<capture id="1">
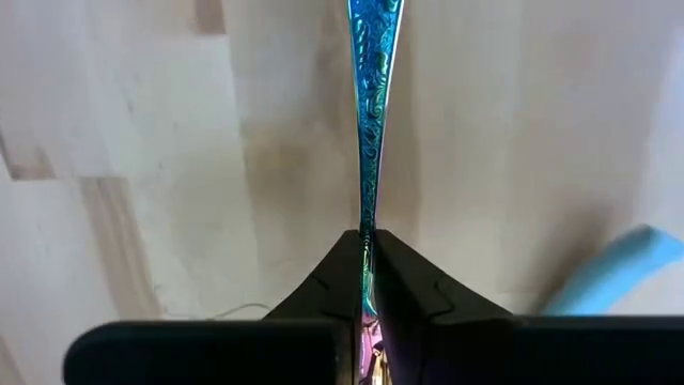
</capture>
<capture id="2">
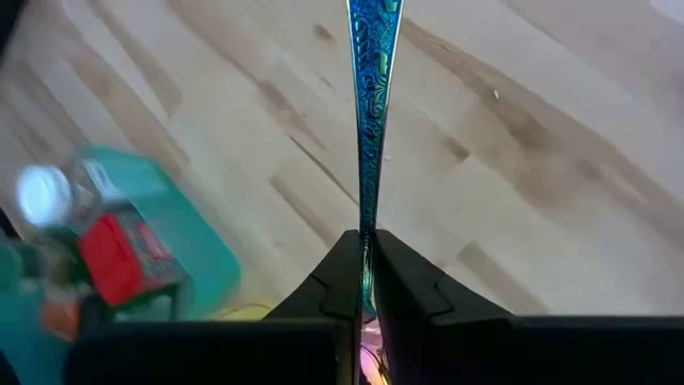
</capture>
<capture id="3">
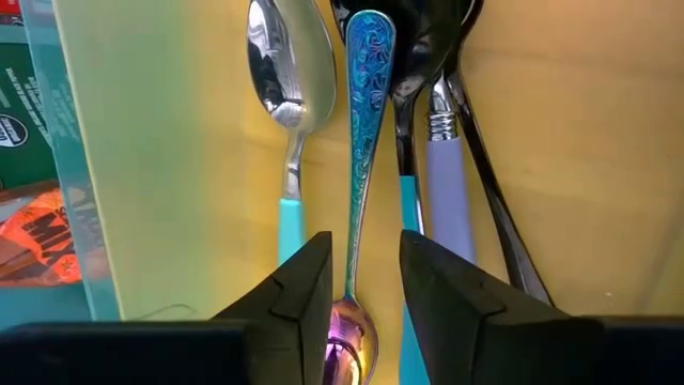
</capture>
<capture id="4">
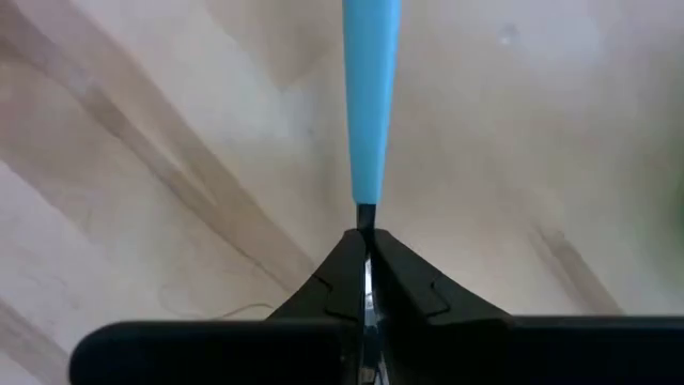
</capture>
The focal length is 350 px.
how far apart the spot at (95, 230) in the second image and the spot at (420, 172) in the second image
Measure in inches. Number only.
10.4

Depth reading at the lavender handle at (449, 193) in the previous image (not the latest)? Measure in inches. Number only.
5.1

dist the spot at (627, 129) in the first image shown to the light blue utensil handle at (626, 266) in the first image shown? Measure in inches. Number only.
2.0

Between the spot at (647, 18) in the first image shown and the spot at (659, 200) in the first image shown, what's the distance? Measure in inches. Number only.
2.6

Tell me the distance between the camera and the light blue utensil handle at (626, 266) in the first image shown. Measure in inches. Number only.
5.0

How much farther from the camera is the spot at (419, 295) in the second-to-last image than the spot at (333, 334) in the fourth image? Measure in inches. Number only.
2.1

